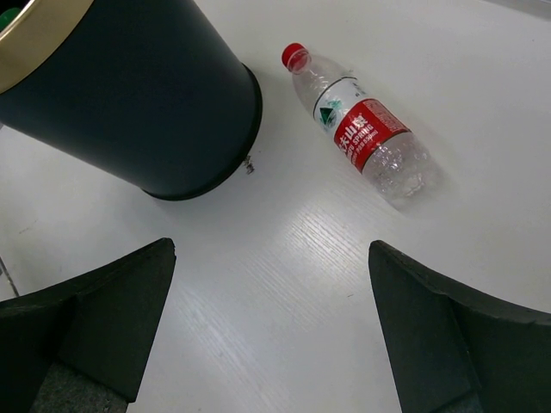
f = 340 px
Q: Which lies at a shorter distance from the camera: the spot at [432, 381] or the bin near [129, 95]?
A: the spot at [432, 381]
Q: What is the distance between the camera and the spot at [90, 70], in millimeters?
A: 256 millimeters
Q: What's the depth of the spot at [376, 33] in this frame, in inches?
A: 16.6 inches
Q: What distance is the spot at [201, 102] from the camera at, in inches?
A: 13.7 inches
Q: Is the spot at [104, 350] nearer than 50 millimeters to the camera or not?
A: no
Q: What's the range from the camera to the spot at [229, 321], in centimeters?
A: 38.5 centimeters
